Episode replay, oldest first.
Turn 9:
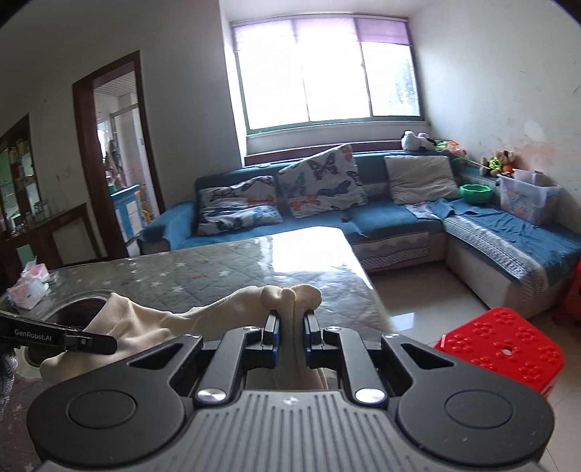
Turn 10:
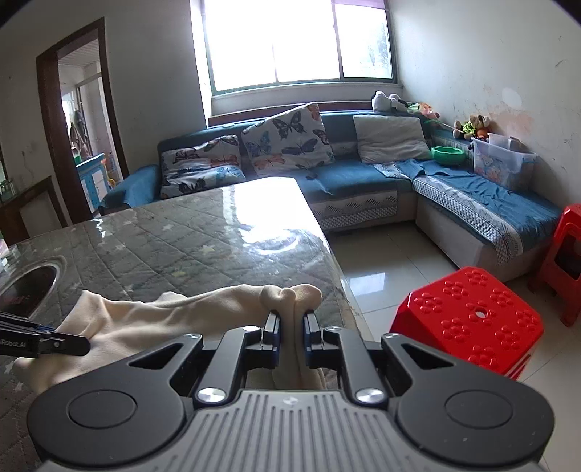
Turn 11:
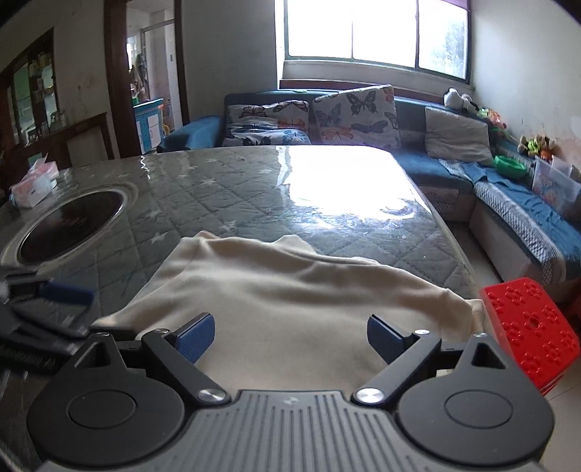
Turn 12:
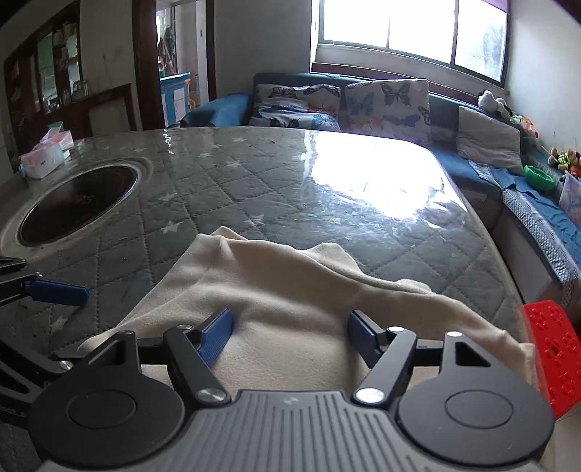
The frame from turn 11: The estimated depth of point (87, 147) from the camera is 2.00 m.
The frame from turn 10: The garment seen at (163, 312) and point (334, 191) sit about 1.41 m from each other.
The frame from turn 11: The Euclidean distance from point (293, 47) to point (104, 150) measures 2.19 m.
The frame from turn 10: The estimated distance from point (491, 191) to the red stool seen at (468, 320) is 1.17 m.
